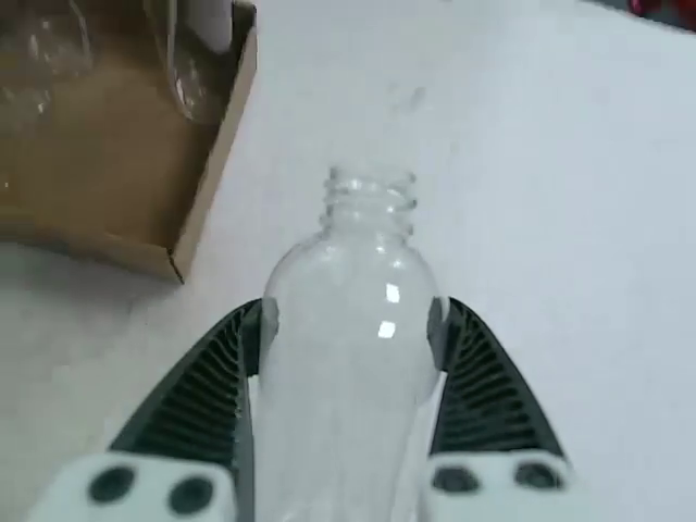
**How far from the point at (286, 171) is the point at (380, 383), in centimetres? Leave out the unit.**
23.2

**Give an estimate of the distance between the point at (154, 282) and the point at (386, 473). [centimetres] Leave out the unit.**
20.7

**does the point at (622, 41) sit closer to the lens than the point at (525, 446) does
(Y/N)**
N

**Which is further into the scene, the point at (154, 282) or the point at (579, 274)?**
point at (579, 274)

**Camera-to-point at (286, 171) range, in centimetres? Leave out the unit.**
32.7

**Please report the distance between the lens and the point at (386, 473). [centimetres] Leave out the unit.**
12.7

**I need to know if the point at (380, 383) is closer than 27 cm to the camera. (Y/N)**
Y

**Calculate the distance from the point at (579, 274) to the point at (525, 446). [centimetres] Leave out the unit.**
28.4

